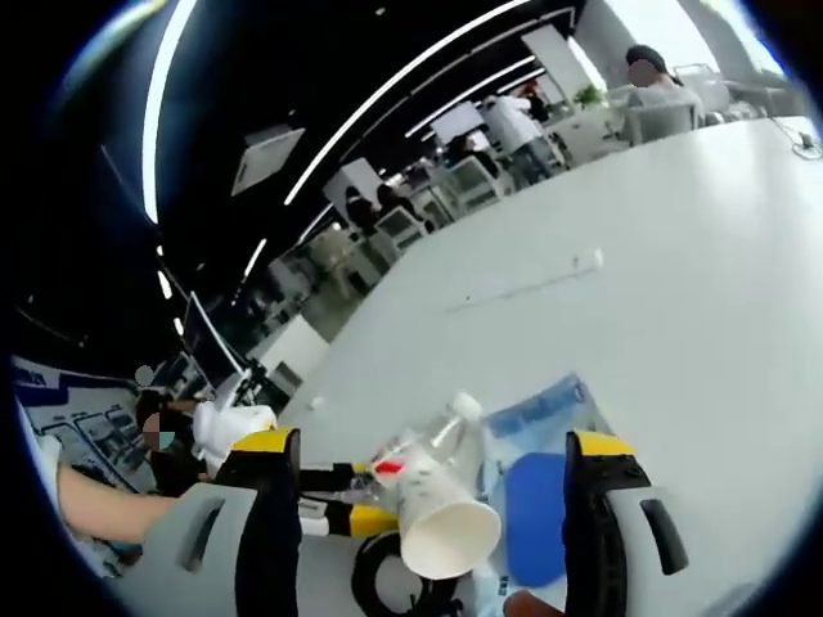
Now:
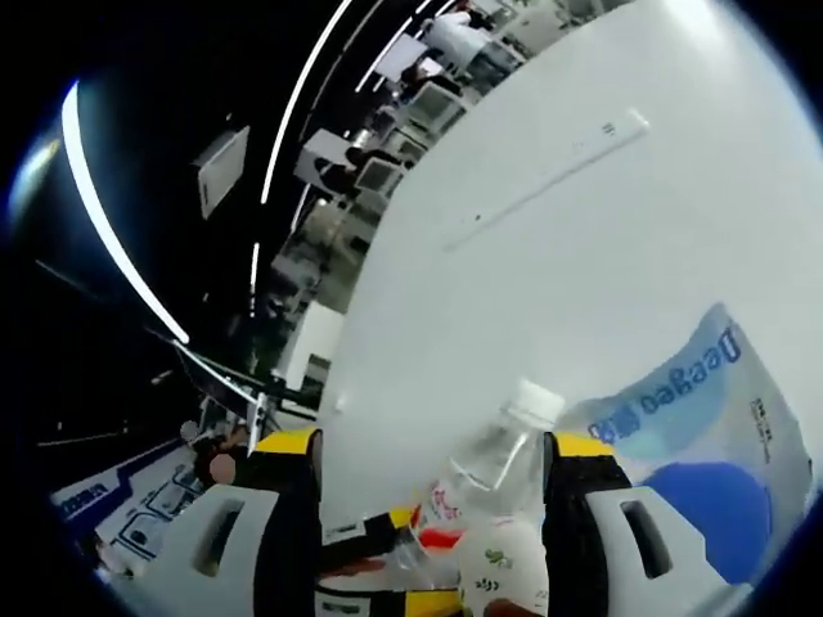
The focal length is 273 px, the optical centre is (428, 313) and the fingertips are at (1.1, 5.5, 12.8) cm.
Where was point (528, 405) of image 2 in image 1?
[461, 405]
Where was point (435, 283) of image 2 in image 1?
[422, 335]
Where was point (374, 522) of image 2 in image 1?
[340, 466]
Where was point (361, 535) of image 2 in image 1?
[329, 470]
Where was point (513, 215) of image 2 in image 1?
[491, 303]
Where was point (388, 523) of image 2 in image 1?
[350, 469]
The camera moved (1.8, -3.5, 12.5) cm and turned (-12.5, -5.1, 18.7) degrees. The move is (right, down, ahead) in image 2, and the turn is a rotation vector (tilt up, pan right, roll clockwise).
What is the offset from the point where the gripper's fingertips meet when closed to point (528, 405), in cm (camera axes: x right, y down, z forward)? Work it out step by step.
In image 1: (461, 405)
Lens distortion: small
Corrected for the turn = (461, 405) rotated by (12.5, 5.1, -18.7) degrees = (501, 326)
Disparity in y = 326 - 405 = -79 px
Pixels from centre = 326 - 313 = 13 px
Depth = (focal length * move down - pixels from centre * move ahead) / disparity = (273 * (-3.5) - 13 * 12.5) / (-79) = (-955.5 - 162.5) / (-79) = -1118 / (-79) = 14.2 cm
Right of the camera ≈ 5.7 cm
Down from the camera ≈ 5.3 cm
From the fingertips = (right, down, depth) - fingertips = (5.7, 5.3, 14.2) - (1.1, 5.5, 12.8) = (4.6, -0.2, 1.4) cm
Between the fingers? maybe
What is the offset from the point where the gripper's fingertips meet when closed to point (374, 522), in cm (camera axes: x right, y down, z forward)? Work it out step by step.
In image 1: (340, 466)
Lens distortion: too large to triangulate
Depth ≈ 16.6 cm
Right of the camera ≈ -4.2 cm
Down from the camera ≈ 16.5 cm
From the fingertips = (right, down, depth) - fingertips = (-4.2, 16.5, 16.6) - (1.1, 5.5, 12.8) = (-5.3, 11.0, 3.8) cm
Between the fingers? no
